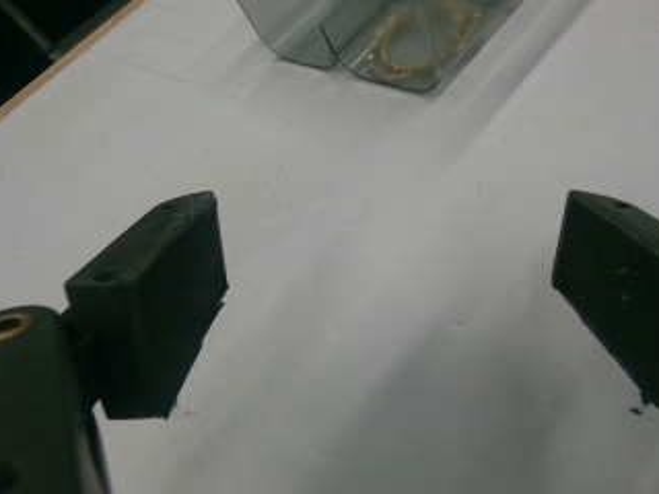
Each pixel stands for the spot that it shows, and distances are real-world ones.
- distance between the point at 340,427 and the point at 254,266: 7.0 cm.
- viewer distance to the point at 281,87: 23.0 cm.
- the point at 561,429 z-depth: 10.0 cm.
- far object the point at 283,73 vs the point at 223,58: The point at 223,58.
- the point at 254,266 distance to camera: 16.8 cm.
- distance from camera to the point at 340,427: 12.1 cm.
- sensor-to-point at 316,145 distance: 19.3 cm.
